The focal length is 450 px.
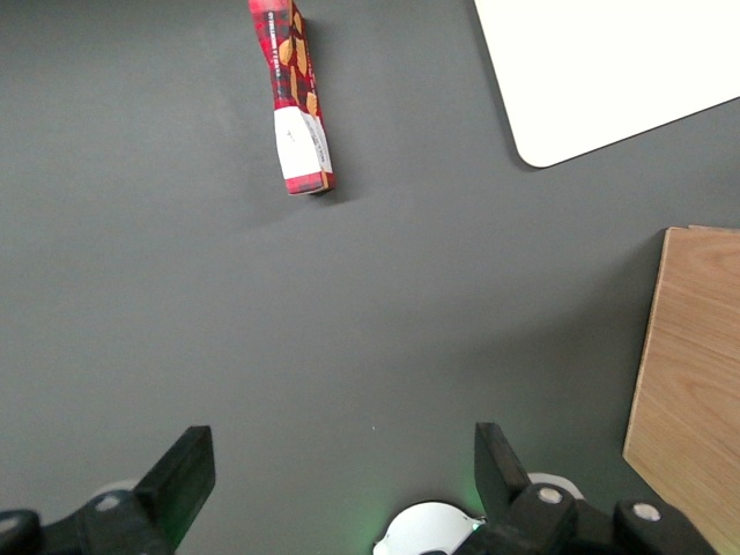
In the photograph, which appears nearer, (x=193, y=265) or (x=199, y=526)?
(x=193, y=265)

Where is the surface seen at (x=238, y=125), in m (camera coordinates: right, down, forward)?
(-0.175, -0.205, 0.580)

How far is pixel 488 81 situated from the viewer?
0.57 meters

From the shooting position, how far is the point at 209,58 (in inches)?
22.15

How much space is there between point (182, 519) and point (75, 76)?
637mm

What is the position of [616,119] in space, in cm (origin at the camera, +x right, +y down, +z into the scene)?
(31.6, -21.3, 57.8)

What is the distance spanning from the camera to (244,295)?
631 mm

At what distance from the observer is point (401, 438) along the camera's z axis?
2.244 feet

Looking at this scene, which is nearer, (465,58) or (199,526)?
(465,58)

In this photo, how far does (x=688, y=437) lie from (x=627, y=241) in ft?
0.87

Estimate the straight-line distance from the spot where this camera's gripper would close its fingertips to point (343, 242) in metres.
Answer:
0.47

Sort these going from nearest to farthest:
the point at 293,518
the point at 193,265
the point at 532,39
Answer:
the point at 532,39
the point at 193,265
the point at 293,518

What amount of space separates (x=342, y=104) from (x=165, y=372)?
1.496 ft

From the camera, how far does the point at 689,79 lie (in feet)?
1.86

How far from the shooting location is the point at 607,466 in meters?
0.70

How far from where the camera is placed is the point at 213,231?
61.1cm

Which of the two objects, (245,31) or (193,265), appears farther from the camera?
(193,265)

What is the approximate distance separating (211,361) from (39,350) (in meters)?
0.25

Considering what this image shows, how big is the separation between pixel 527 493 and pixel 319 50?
0.58 meters

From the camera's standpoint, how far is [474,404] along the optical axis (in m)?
0.67

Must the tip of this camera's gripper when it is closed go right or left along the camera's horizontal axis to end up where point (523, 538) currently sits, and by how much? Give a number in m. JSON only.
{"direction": "right", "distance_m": 0.041}

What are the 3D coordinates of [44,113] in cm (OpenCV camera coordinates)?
(-42.4, -21.9, 57.5)

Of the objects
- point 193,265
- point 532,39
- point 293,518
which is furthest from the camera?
point 293,518

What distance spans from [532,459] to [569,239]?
0.34 metres

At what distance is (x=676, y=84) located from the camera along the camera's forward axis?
56.9 centimetres

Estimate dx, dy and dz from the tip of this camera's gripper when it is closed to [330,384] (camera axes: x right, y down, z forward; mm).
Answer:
(-52, 97, 499)

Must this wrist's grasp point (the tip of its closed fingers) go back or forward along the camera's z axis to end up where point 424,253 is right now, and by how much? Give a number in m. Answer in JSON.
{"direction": "forward", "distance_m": 0.456}
